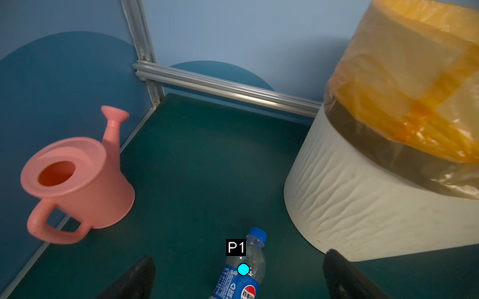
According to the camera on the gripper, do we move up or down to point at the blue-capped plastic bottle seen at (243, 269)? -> Down
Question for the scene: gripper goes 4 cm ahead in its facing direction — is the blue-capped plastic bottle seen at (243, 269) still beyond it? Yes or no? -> Yes
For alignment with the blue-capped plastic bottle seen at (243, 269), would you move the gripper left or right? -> Right
